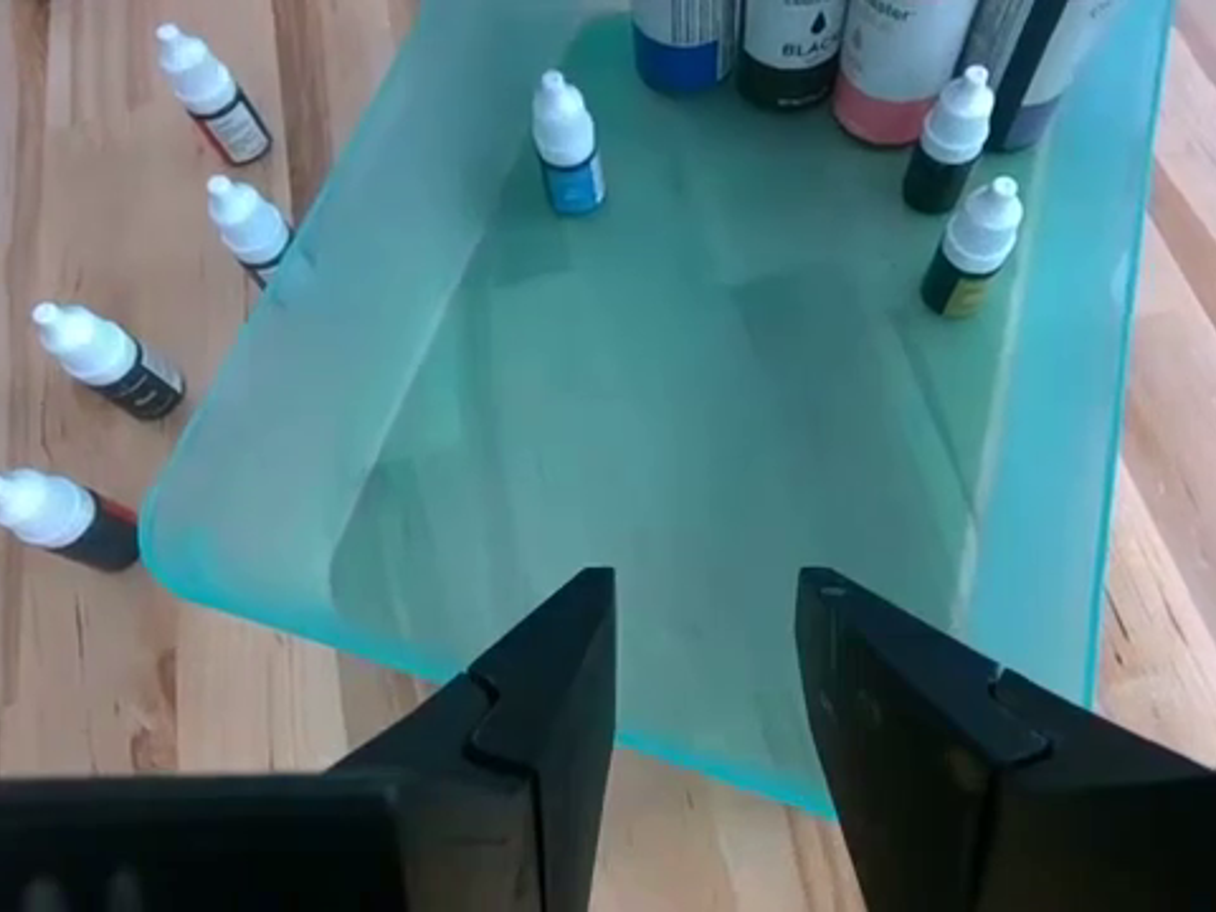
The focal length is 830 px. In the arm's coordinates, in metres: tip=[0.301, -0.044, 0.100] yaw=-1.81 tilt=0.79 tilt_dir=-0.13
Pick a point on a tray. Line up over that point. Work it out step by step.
Tray: pixel (649, 381)
Spot straight below the gripper: (723, 714)
Offset right in the image: about -0.018 m
Offset up in the image: about 0.095 m
Image right, in the arm's axes = (cos(yaw), sin(yaw)) = (cos(-1.81), sin(-1.81)) = (-0.237, -0.972)
Image up, in the arm's axes = (-sin(yaw), cos(yaw)) = (0.972, -0.237)
Move = offset right * image right + offset up * image up = -0.018 * (-0.237, -0.972) + 0.095 * (0.972, -0.237) = (0.097, -0.005) m
New position = tip + move = (0.301, -0.044) + (0.097, -0.005) = (0.398, -0.049) m
Distance to move = sqrt(0.097^2 + (-0.005)^2) = 0.097 m
Lined up already (within 0.02 m)? 0.097 >= 0.02, so no
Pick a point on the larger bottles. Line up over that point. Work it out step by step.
Larger bottles: pixel (789, 39)
Spot straight below the gripper: (723, 714)
Offset right in the image: about 0.029 m
Offset up in the image: about 0.191 m
Image right, in the arm's axes = (cos(yaw), sin(yaw)) = (cos(-1.81), sin(-1.81)) = (-0.237, -0.972)
Image up, in the arm's axes = (-sin(yaw), cos(yaw)) = (0.972, -0.237)
Move = offset right * image right + offset up * image up = 0.029 * (-0.237, -0.972) + 0.191 * (0.972, -0.237) = (0.179, -0.073) m
New position = tip + move = (0.301, -0.044) + (0.179, -0.073) = (0.480, -0.117) m
Distance to move = sqrt(0.179^2 + (-0.073)^2) = 0.193 m
Lined up already (within 0.02 m)? 0.193 >= 0.02, so no
